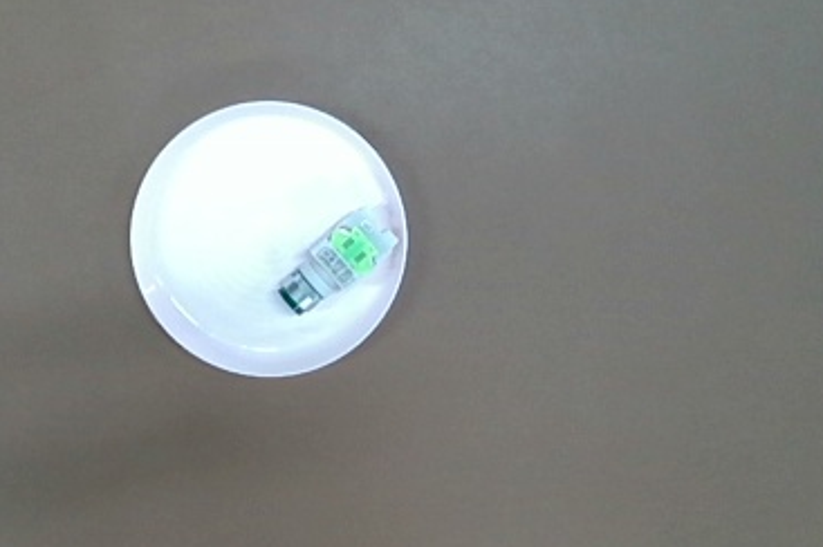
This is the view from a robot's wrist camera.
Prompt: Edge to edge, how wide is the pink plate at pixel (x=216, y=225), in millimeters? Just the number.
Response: 186

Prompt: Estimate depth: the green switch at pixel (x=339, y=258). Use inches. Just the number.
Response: 22.4

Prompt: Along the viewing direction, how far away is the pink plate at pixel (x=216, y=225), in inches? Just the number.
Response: 23.1

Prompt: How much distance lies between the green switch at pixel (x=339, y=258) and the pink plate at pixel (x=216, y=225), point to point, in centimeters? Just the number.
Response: 8.7

